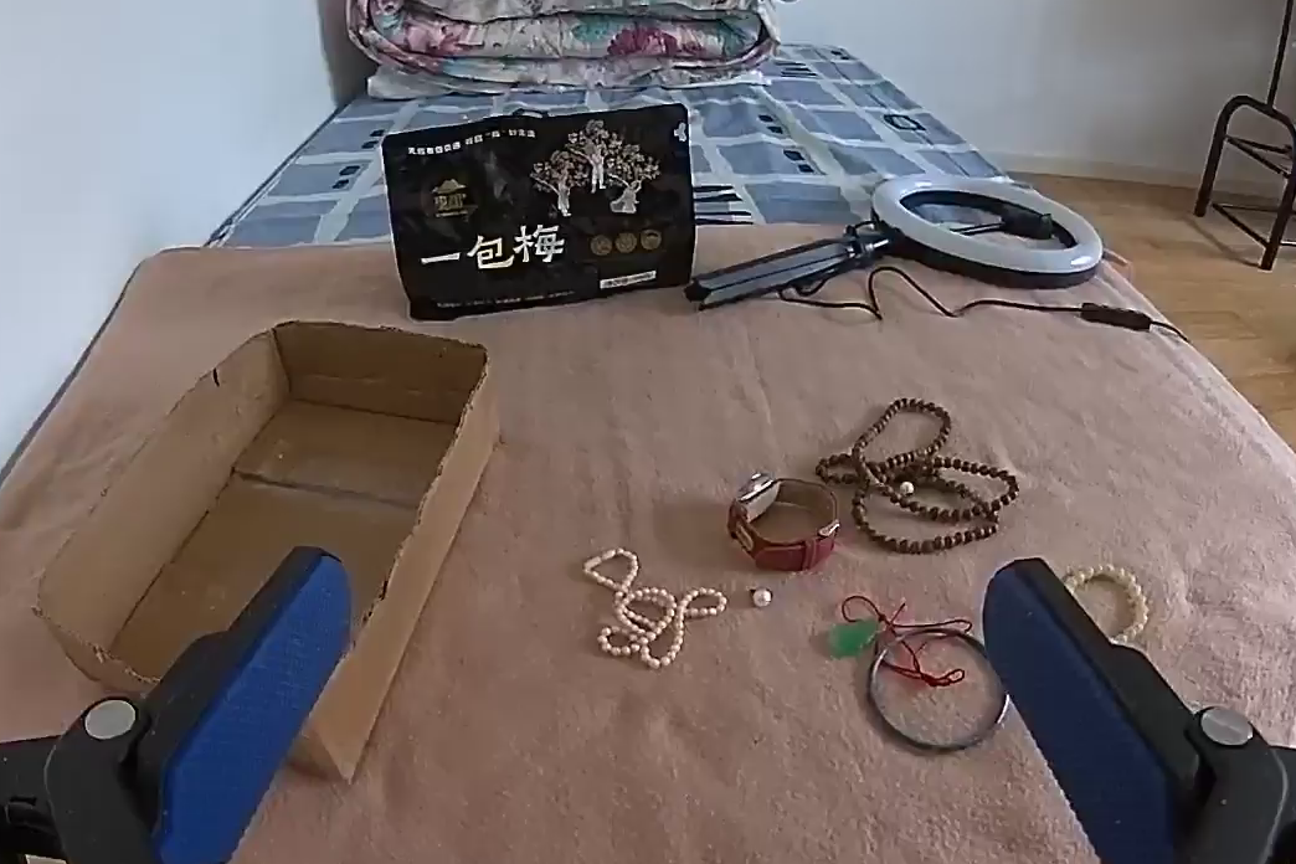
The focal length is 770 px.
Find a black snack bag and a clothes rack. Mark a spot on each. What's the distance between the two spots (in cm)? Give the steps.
Black snack bag: at (515, 210), depth ≈ 57.2 cm
Clothes rack: at (1294, 165), depth ≈ 135.7 cm
Difference in the image plane ≈ 169.1 cm
Depth difference = 135.7 - 57.2 = 78.5 cm
Straight-line distance = √(difference in the image plane² + depth difference²) = √(169.1² + 78.5²) = 186.4 cm
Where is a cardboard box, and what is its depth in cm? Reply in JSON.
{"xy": [349, 440], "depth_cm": 45.1}
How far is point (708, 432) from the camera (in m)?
0.480
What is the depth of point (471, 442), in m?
0.400
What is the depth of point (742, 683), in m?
0.326
